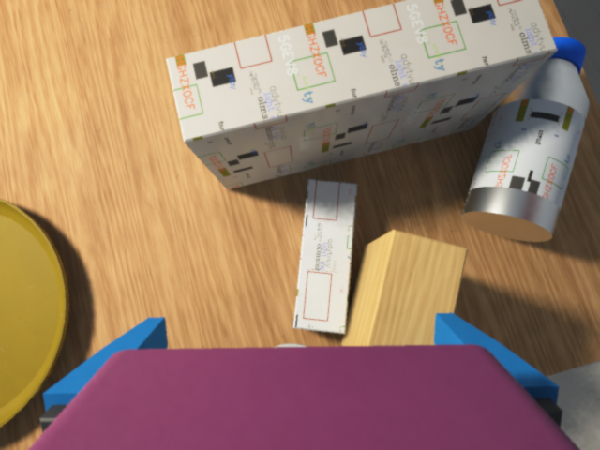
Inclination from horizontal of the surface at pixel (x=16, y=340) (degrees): 0
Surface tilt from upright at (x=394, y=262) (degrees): 89
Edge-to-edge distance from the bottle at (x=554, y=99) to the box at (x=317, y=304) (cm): 6.3
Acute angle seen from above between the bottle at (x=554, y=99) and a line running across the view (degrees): 70
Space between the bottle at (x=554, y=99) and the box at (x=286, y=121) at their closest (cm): 0.4
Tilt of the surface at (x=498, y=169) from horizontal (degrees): 51
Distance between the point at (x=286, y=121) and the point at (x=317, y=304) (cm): 10.4
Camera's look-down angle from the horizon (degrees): 82
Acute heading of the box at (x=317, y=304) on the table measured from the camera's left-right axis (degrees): 84
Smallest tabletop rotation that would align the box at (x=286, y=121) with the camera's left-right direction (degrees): 14
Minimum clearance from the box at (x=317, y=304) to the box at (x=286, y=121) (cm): 1.2
